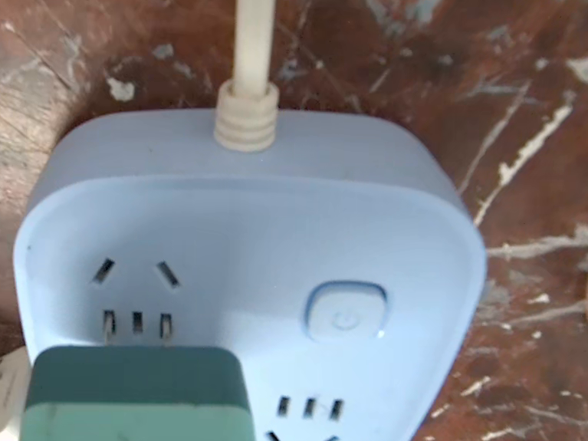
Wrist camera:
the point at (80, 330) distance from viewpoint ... 10.9 cm
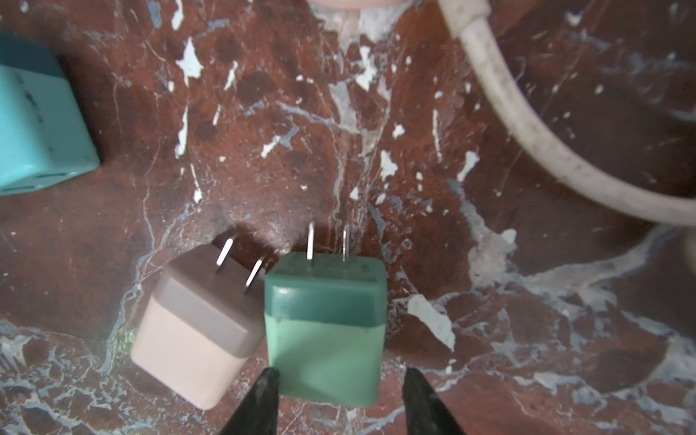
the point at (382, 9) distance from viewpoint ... 9.2 cm
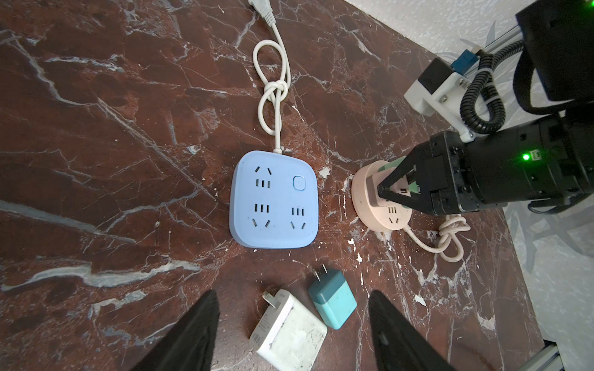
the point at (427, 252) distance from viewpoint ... 36.6 cm
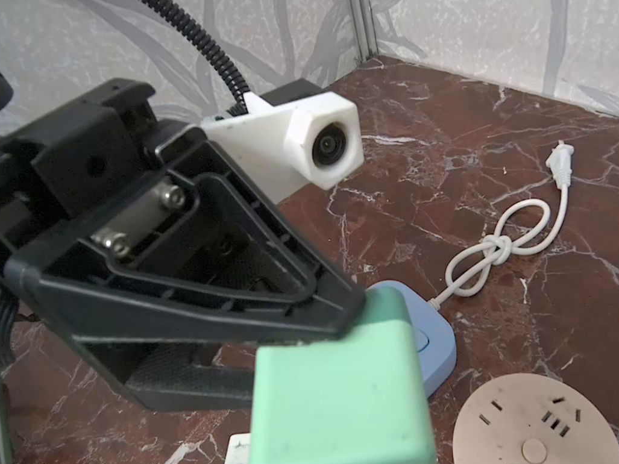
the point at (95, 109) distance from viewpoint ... 13.1 cm
